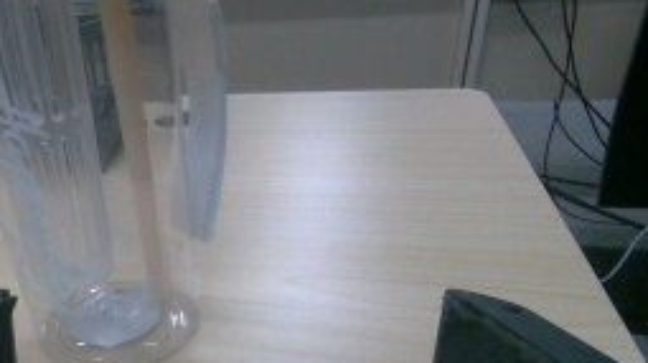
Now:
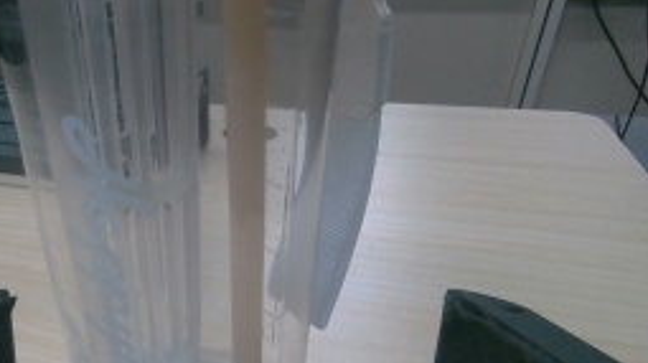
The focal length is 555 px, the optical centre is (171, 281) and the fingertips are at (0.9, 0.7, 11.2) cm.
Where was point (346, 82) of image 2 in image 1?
[197, 48]
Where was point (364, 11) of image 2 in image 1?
out of view
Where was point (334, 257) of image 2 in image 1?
[208, 180]
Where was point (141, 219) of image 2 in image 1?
[50, 150]
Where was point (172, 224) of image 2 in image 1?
[75, 154]
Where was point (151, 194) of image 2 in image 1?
[54, 127]
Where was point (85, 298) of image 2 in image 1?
[23, 235]
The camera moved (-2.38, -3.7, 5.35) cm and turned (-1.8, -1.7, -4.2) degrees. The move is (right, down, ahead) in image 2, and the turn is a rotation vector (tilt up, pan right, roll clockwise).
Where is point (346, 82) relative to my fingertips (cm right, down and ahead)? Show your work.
In image 1: (197, 48)
Lens distortion: small
Corrected for the turn = (197, 48) rotated by (1.8, 1.7, 4.2) degrees = (232, 30)
Shift in x = 232 - 346 = -114 px
Pixels from centre = 232 - 171 = 61 px
Depth = (focal length * move right - pixels from centre * move ahead) / shift = (555 * (-2.38) - 61 * 5.35) / (-114) = (-1320.9 - 326.35) / (-114) = -1647.25 / (-114) = 14.4 cm
Right of the camera = (x - centre x) * depth / focal length = (346 - 171) * 14.4 / 555 = 4.5 cm
Down from the camera = (y - centre y) * depth / focal length = (82 - 281) * 14.4 / 555 = -5.2 cm
From the fingertips = (right, down, depth) - fingertips = (4.5, -5.2, 14.4) - (0.9, 0.7, 11.2) = (3.6, -5.9, 3.2) cm
Between the fingers? no
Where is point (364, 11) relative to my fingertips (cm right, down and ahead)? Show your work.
In image 1: out of view, so can't triangulate
Depth by eye ~ 12.7 cm
Right of the camera = (x - centre x) * depth / focal length = (364 - 171) * 12.7 / 555 = 4.4 cm
Down from the camera = (y - centre y) * depth / focal length = (11 - 281) * 12.7 / 555 = -6.2 cm
From the fingertips = (right, down, depth) - fingertips = (4.4, -6.2, 12.7) - (0.9, 0.7, 11.2) = (3.5, -6.9, 1.5) cm
Between the fingers? no
